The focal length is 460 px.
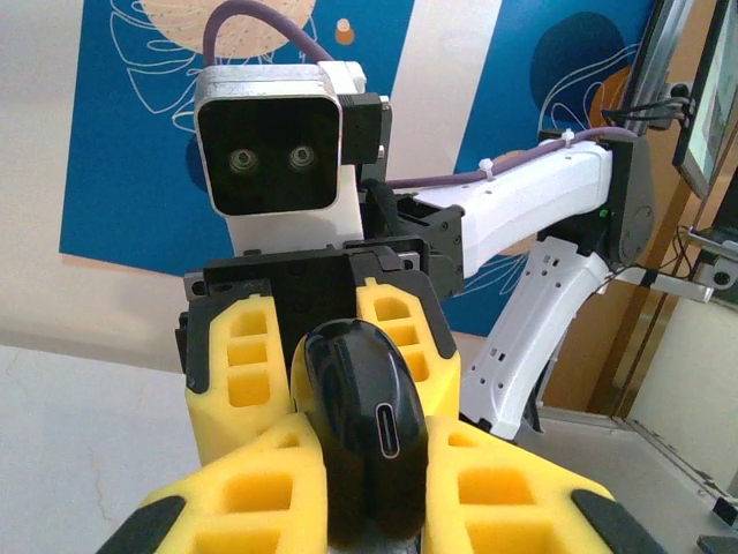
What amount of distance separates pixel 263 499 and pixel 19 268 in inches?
30.04

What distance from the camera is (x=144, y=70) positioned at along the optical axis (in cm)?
61.4

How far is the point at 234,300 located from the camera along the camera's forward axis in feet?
0.471

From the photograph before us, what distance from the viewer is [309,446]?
0.076m

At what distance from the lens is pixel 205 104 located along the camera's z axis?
123 millimetres

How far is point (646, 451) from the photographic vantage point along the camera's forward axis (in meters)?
0.792

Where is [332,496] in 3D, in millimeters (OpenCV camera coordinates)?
(-6, 38, 77)

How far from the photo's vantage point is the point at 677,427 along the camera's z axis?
1027 millimetres

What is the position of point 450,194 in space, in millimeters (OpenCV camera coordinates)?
(57, -58, 322)

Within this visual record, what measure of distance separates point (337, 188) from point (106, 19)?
0.633 meters

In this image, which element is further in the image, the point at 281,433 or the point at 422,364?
the point at 422,364

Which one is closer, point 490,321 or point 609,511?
point 609,511

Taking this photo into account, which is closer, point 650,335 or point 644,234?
point 644,234

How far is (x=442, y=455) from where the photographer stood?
0.073 metres

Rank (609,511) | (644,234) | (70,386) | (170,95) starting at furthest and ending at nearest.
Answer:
(170,95)
(70,386)
(644,234)
(609,511)

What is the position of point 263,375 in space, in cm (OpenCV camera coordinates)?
(-2.8, 2.6, 12.0)

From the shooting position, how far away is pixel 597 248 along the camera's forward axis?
40.9 centimetres

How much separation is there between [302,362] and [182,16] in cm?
67.1

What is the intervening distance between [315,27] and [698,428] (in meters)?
1.116

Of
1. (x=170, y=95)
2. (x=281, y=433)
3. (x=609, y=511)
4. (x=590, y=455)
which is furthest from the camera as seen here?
(x=590, y=455)

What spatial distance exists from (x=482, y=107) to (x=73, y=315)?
27.34 inches

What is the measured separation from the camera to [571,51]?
0.683m

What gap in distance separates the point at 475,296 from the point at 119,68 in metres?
0.625
